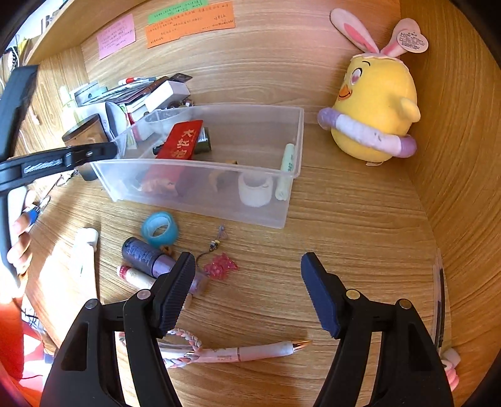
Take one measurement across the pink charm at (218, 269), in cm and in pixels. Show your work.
Physical span ≈ 2.4 cm
Edges: (210, 277), (230, 259)
Apparent span = √((230 - 210)² + (277 - 259)²) = 27 px
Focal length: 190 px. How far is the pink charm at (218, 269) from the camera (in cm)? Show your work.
Depth = focal length · physical span / apparent span = 190 · 2.4 / 27 = 16.9 cm
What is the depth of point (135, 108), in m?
0.308
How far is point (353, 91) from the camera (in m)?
0.195
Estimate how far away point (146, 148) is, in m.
0.291
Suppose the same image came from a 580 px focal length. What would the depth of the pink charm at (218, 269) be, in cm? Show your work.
Depth = focal length · physical span / apparent span = 580 · 2.4 / 27 = 51.6 cm
